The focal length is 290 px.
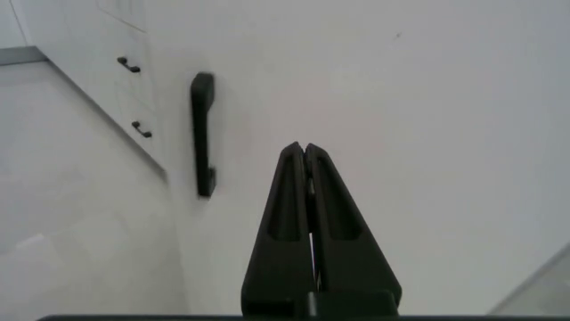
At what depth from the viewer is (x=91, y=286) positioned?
72.0 cm

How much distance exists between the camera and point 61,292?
70.9 cm

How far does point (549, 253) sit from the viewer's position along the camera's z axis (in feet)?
0.95

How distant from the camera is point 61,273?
29.30 inches
